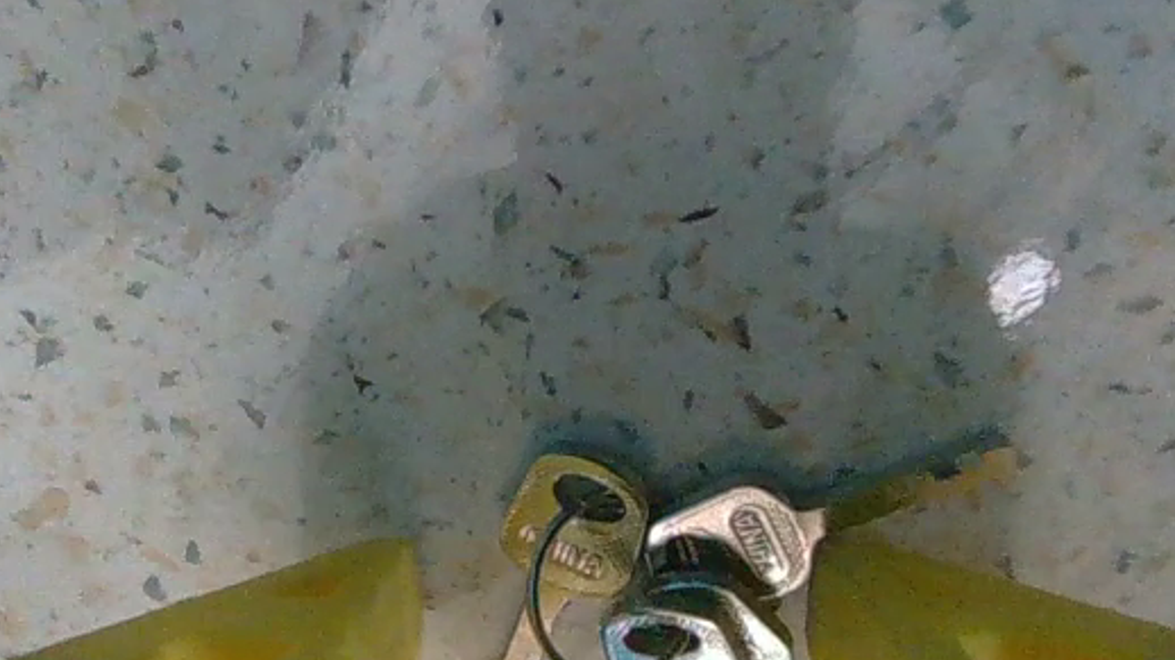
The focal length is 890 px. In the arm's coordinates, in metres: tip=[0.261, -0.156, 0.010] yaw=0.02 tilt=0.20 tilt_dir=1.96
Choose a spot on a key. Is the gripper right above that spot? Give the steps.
Key: pixel (595, 550)
Spot straight below the gripper: (615, 583)
Offset right in the picture ≈ -0.002 m
Offset up in the picture ≈ 0.006 m
Picture right, in the arm's axes = (cos(yaw), sin(yaw)) = (cos(0.02), sin(0.02)) = (1.000, 0.020)
Picture up, in the arm's axes = (-sin(yaw), cos(yaw)) = (-0.020, 1.000)
Move = offset right × picture right + offset up × picture up = -0.002 × (1.000, 0.020) + 0.006 × (-0.020, 1.000) = (-0.002, 0.006) m
Goal = tip + move = (0.261, -0.156) + (-0.002, 0.006) = (0.259, -0.150) m
Distance to move = √((-0.002)² + 0.006²) = 0.006 m
Lined up (within 0.02 m)? 0.006 < 0.02, so yes
